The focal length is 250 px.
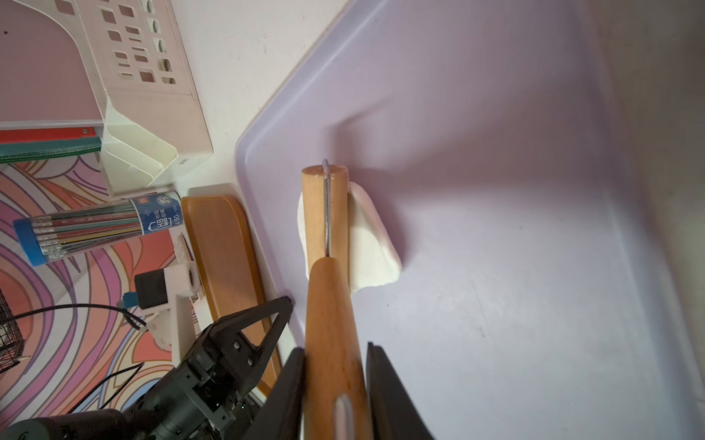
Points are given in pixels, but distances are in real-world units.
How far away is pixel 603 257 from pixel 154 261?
2.581ft

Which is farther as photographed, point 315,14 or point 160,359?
point 160,359

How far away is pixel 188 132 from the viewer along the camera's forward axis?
30.5cm

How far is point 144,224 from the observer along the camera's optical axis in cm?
43.5

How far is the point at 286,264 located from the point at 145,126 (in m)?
0.213

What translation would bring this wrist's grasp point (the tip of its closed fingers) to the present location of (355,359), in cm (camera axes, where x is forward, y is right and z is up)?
(-1.7, 0.4, 1.0)

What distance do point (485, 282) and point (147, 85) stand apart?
1.228 feet

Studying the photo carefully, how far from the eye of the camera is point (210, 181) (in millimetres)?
357

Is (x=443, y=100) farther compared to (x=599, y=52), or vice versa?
(x=443, y=100)

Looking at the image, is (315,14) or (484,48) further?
(315,14)

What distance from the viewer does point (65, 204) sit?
1.685 feet

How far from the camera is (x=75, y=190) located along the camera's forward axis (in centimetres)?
52.3

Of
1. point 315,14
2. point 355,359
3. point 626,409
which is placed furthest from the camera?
point 315,14

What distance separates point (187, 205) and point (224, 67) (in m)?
0.267

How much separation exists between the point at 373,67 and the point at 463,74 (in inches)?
2.08

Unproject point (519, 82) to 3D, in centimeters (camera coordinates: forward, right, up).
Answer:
(10.6, 7.7, 5.5)

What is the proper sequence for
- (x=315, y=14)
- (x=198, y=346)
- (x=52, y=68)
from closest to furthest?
(x=315, y=14) → (x=198, y=346) → (x=52, y=68)

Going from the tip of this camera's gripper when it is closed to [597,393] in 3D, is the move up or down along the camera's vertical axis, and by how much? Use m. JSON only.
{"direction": "down", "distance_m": 0.024}

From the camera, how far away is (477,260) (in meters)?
0.136

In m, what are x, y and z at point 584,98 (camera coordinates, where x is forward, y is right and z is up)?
(0.094, 0.093, 0.044)

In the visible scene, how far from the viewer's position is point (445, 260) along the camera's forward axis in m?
0.148

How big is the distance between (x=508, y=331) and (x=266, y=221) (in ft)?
0.768

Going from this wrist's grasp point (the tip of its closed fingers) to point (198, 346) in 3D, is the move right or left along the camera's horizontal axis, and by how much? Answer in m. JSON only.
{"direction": "left", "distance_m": 0.131}

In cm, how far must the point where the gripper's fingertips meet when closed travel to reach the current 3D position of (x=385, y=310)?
10.2

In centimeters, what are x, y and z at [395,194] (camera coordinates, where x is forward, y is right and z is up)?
(15.9, 3.5, 1.5)

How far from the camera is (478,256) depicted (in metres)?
0.135

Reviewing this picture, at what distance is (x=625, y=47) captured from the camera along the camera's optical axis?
0.085 m
